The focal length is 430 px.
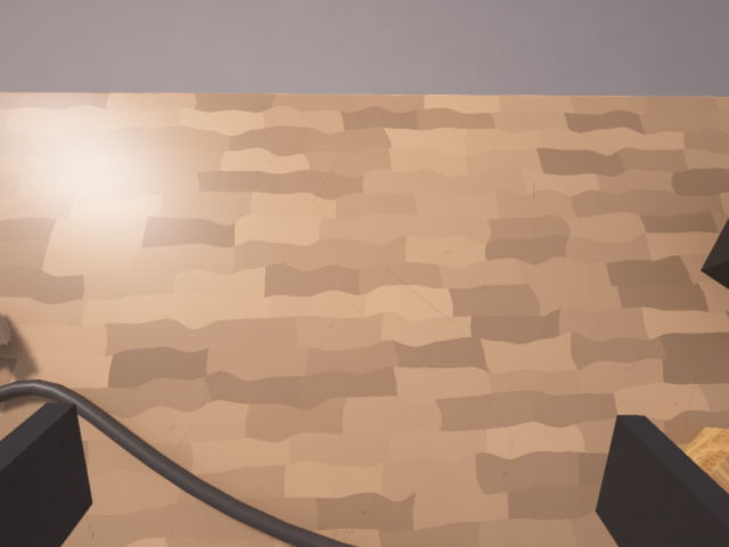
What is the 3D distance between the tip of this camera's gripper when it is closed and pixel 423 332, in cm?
8.9

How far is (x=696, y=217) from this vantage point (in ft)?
0.601

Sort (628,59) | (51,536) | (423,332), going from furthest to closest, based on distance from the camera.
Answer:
(628,59), (423,332), (51,536)

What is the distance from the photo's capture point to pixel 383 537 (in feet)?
0.467

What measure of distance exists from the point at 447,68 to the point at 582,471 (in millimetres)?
939

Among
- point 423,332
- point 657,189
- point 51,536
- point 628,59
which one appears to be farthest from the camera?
point 628,59

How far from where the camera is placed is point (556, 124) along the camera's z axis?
192 millimetres

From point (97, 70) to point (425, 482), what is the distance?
41.02 inches

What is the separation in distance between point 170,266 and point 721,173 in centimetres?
23.6

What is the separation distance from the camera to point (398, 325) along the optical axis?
16.2 centimetres

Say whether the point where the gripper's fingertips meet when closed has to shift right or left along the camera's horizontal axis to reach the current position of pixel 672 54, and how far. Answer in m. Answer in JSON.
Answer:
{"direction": "right", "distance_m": 0.705}

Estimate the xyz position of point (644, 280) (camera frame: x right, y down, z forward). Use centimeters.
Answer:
(11.2, 0.3, 17.4)

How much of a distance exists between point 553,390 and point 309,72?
90.2cm

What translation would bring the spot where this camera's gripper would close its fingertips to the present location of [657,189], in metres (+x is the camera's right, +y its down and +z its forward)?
(0.129, -0.069, 0.108)

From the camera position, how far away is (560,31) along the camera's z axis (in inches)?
38.70

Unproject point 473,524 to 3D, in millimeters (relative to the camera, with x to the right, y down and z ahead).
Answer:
(36, 84, 145)

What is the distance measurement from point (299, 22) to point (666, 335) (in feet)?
3.276

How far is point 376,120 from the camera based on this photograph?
18.7 cm

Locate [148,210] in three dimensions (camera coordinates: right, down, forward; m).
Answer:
(-0.084, -0.025, 0.169)

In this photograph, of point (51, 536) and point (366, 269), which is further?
point (366, 269)

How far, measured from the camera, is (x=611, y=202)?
0.599ft

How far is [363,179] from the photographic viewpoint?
178 millimetres

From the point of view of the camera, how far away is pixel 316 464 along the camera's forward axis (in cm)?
14.7
